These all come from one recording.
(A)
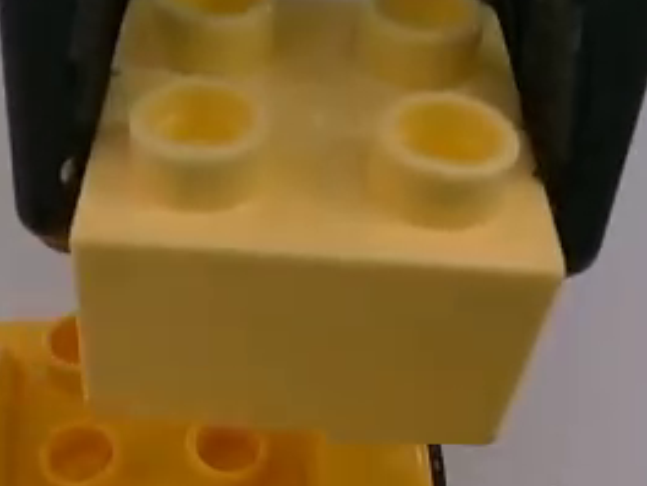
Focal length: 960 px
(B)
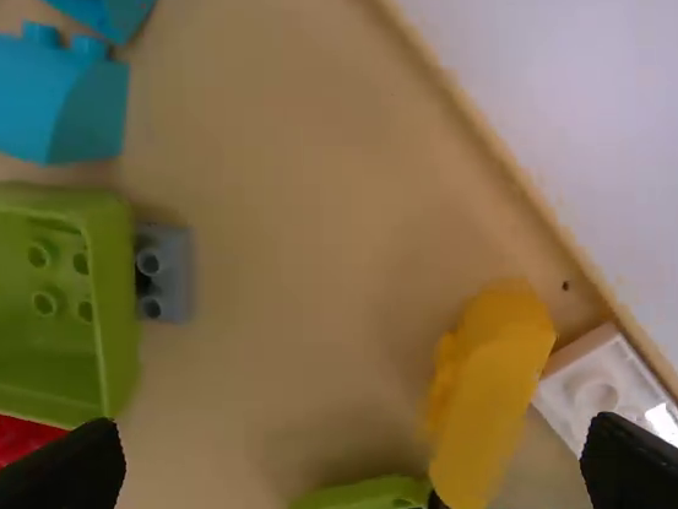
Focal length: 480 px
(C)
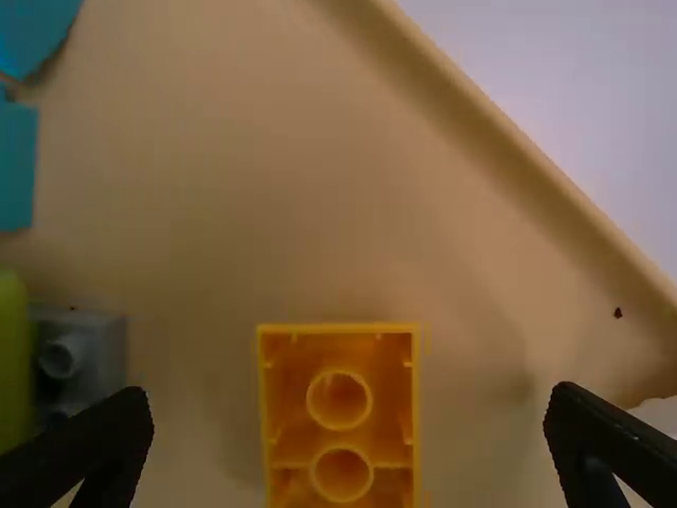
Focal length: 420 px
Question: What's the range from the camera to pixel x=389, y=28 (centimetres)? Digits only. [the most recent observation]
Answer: 9.5

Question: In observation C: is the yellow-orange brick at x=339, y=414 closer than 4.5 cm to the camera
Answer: no

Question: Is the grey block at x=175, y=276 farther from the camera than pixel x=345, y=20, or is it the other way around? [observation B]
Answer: grey block at x=175, y=276

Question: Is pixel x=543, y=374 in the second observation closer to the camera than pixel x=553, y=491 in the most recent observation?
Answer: no

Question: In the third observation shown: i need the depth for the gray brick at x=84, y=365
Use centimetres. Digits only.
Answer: 10.3

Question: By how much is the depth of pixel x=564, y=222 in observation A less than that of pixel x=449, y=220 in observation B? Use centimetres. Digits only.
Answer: 7.2

